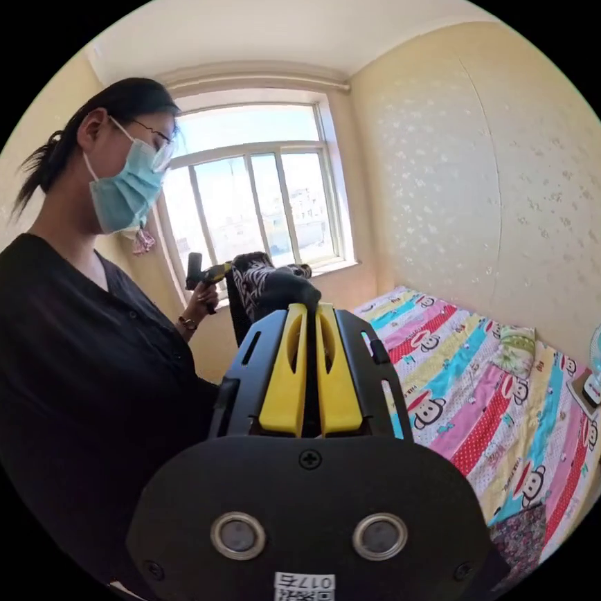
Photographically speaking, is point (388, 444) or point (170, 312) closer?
point (388, 444)

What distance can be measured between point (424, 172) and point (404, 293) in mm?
1022

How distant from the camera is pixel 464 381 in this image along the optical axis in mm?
650

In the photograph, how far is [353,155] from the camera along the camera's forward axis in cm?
153.9

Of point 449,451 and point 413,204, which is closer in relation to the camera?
point 449,451

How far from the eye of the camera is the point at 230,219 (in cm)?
154.3

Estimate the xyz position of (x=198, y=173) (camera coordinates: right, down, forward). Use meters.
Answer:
(-0.891, -1.100, 1.343)

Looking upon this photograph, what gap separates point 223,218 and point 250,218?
230 millimetres

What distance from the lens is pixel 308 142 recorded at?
61.64 inches

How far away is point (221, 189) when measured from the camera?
1.456 meters

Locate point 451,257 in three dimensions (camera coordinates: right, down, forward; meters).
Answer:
(1.099, -0.331, 1.131)

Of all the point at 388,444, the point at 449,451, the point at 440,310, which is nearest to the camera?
the point at 388,444

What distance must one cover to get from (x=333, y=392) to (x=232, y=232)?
173.9 centimetres

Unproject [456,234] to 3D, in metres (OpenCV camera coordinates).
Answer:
(1.075, -0.475, 1.032)

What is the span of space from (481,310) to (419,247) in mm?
710

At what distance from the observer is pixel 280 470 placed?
0.039 meters

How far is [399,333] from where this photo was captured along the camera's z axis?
112.8 centimetres

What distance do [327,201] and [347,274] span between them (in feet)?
2.548

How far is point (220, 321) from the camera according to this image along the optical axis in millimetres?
1541

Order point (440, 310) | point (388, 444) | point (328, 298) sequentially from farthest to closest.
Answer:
point (328, 298), point (440, 310), point (388, 444)

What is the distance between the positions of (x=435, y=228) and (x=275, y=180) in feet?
4.675

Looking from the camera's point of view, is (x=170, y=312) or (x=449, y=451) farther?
(x=170, y=312)

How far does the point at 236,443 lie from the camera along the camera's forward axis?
4.6 cm
